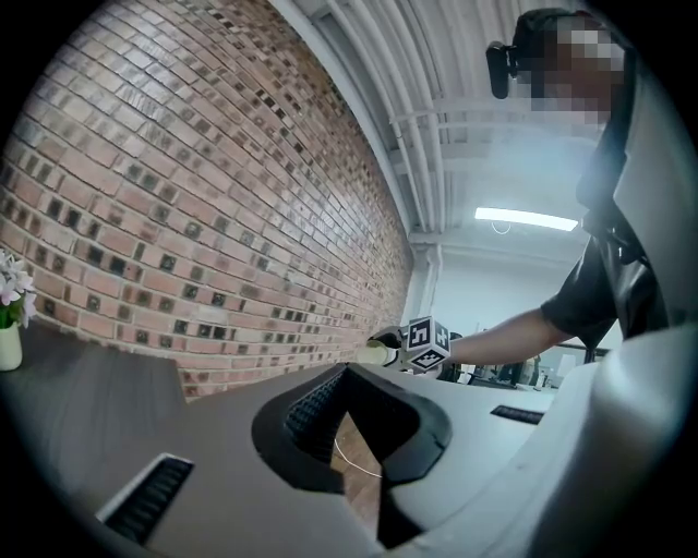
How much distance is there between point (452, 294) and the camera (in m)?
2.47

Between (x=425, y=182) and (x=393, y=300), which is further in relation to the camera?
(x=393, y=300)

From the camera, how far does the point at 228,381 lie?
0.52m

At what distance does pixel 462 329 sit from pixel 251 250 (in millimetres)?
2882

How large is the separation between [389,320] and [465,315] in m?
1.28

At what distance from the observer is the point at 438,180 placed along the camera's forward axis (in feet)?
4.62

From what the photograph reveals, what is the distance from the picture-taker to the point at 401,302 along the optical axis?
2.67m

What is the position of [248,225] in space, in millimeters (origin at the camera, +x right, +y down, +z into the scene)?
(-367, -191, 535)

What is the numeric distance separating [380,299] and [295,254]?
4.022 ft

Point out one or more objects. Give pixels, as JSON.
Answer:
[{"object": "white cable", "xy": [351, 463]}]

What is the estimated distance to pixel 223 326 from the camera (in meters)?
0.50

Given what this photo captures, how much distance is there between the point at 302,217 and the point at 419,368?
2.448 feet

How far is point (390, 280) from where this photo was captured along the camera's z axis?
6.530ft

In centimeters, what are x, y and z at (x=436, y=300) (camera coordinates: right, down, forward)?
(146.4, 38.8, 252.8)

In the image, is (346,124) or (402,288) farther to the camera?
(402,288)

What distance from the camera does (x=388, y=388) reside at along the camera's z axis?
0.07 m

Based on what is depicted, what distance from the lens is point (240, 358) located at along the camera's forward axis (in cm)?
56.2

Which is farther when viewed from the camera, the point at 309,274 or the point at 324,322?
the point at 324,322
